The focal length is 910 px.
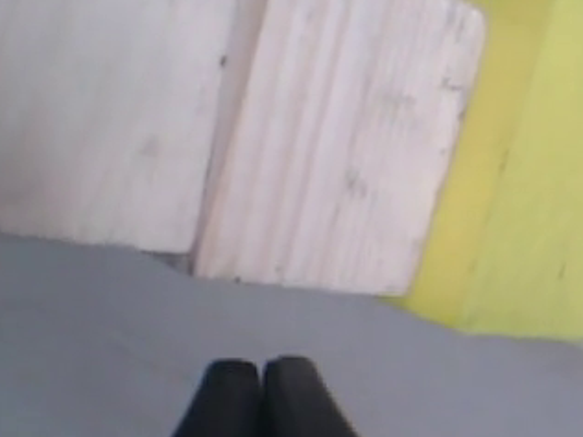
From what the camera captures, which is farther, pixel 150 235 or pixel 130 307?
pixel 130 307

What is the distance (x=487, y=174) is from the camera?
152mm

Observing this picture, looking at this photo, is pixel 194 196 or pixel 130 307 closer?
pixel 194 196

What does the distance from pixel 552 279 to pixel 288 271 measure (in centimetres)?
6.3

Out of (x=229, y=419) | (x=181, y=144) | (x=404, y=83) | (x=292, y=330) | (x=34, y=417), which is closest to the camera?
(x=229, y=419)

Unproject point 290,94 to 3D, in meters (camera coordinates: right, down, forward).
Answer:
(0.000, -0.017, 0.124)

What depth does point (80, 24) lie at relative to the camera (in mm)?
105

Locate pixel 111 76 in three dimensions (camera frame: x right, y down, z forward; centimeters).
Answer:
(-2.2, -1.7, 10.9)

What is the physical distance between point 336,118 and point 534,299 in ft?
0.20

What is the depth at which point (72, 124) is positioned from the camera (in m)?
0.11

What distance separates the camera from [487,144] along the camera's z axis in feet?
0.50

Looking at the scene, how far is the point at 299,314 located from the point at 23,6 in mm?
271

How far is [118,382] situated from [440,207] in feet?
1.03

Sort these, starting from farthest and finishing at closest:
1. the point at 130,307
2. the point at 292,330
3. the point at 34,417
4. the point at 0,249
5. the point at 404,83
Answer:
the point at 0,249 → the point at 34,417 → the point at 130,307 → the point at 292,330 → the point at 404,83

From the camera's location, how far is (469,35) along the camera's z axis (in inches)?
5.71

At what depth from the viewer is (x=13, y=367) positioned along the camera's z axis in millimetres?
502

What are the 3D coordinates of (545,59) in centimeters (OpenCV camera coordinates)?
(4.2, -2.6, 15.3)

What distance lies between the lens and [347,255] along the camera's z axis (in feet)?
0.45

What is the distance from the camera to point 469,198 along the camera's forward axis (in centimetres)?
15.2

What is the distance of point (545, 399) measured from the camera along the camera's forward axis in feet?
0.94

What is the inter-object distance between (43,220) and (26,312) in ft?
1.35

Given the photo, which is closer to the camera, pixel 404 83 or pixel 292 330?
pixel 404 83

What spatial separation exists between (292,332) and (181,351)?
6.7cm
